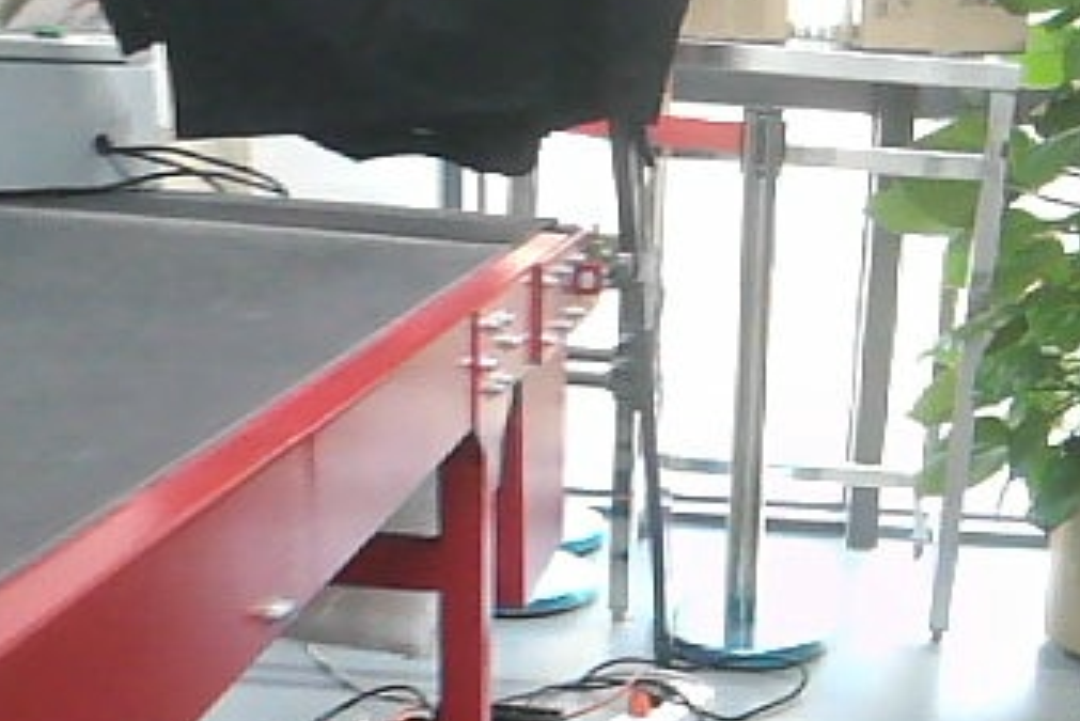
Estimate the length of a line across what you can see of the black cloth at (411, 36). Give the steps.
Physical span ≈ 54.7 cm
Opposite edges: (116, 36), (677, 36)
Apparent span = 677 − 116 = 561 px
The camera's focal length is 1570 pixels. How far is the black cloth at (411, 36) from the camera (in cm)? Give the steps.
Depth = focal length × physical span ÷ apparent span = 1570 × 54.7 ÷ 561 = 153.1 cm
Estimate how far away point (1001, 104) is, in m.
2.448
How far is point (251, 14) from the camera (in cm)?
148.8
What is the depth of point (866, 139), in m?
2.995
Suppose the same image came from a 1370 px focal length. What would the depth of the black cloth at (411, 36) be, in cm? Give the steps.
Depth = focal length × physical span ÷ apparent span = 1370 × 54.7 ÷ 561 = 133.6 cm
